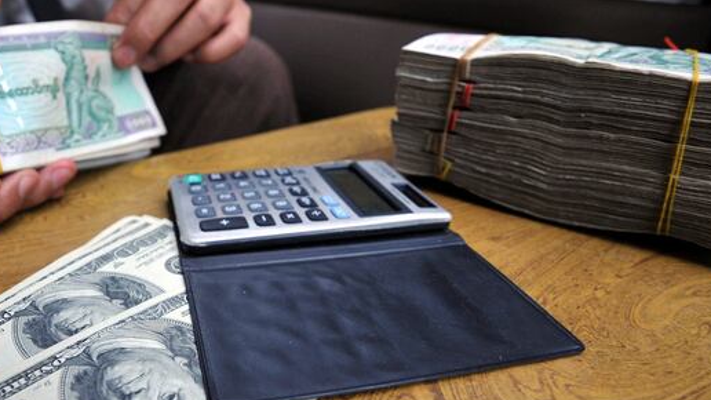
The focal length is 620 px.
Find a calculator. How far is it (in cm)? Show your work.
Position in the image: (298, 204)
Endpoints: (174, 210), (449, 213)
Apparent span = sqrt((449 - 174)^2 + (213 - 210)^2) = 275 px
Actual span ≈ 10.9 cm
Depth = focal length * actual span / apparent span = 620 * 10.9 / 275 = 24.6 cm
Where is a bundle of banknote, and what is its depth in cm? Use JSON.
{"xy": [11, 94], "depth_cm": 28.1}
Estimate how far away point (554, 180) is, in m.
0.253
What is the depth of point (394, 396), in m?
0.170
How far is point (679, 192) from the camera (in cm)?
22.8
